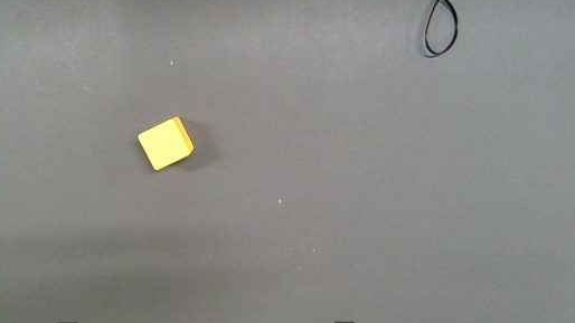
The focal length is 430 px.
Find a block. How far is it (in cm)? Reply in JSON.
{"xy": [166, 143], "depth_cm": 54.1}
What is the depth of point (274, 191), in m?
0.60
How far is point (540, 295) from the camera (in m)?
0.61
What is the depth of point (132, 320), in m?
0.64
